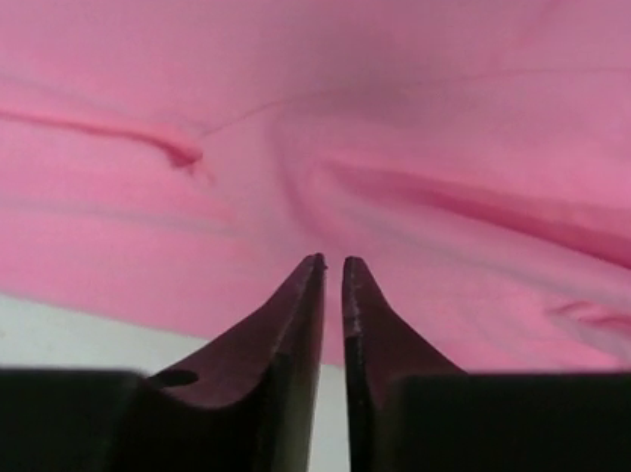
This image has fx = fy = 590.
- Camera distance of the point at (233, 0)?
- Looks like 18.8 cm.
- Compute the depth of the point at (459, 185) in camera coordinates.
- Maybe 20.5 cm.
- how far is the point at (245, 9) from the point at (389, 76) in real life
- I'd say 5.1 cm.
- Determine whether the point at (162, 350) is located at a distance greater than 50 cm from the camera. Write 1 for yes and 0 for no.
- 0
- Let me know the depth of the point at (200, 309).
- Depth: 27.3 cm.
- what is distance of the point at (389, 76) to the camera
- The camera is 19.0 cm from the point at (389, 76).
